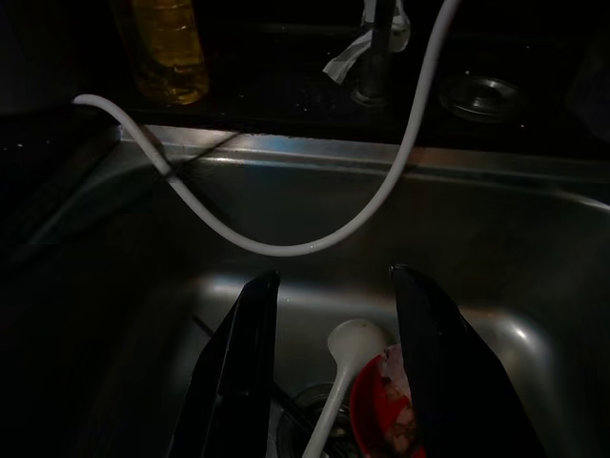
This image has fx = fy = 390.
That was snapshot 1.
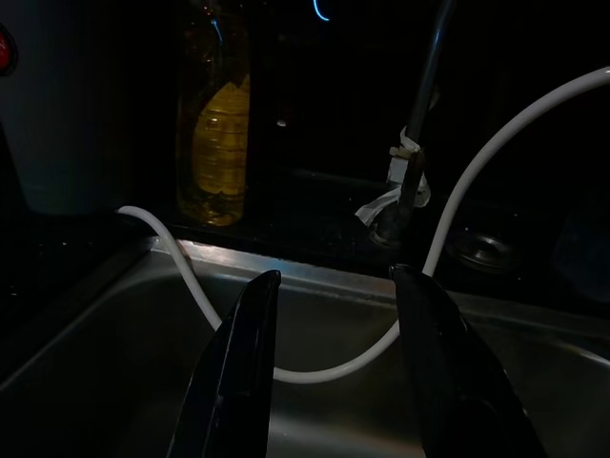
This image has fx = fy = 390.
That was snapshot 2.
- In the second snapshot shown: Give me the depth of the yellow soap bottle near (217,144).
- 413 millimeters
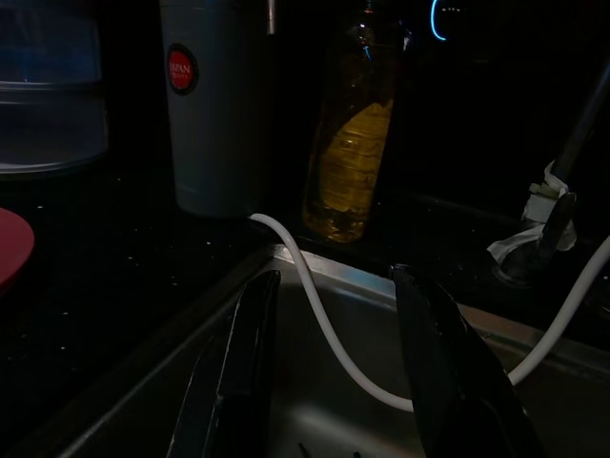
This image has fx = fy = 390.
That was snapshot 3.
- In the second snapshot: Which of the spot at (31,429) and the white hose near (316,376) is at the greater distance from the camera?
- The white hose near (316,376)
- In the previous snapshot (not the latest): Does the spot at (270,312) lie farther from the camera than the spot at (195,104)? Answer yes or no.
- No
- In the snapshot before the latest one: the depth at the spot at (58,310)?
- 307 millimeters
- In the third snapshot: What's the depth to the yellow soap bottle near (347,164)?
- 431 millimeters
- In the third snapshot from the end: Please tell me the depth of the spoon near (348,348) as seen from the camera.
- 400 millimeters
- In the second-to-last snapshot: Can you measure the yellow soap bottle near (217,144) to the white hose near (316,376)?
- 258 millimeters
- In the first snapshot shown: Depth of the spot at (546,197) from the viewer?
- 336 millimeters
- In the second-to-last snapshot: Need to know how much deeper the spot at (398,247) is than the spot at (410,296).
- 331 millimeters
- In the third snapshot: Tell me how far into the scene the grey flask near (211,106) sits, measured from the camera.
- 389 millimeters
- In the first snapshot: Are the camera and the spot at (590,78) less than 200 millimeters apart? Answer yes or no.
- No
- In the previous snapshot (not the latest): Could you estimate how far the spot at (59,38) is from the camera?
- 324 millimeters
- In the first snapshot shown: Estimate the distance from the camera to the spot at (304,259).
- 428 millimeters
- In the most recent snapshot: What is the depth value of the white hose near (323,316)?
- 401 millimeters
